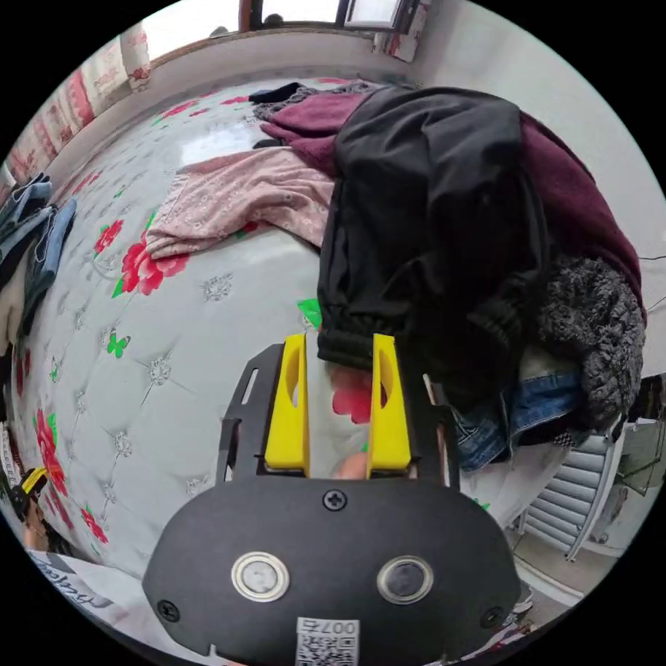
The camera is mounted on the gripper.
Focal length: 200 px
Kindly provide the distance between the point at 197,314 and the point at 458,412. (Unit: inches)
About 11.5 inches.
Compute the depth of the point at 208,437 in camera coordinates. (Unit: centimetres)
About 16.5 centimetres.
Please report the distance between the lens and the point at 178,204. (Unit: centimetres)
About 21.9 centimetres.
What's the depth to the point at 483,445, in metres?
About 0.157 metres.
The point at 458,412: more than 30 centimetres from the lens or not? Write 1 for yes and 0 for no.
0
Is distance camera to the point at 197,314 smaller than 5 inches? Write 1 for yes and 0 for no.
0
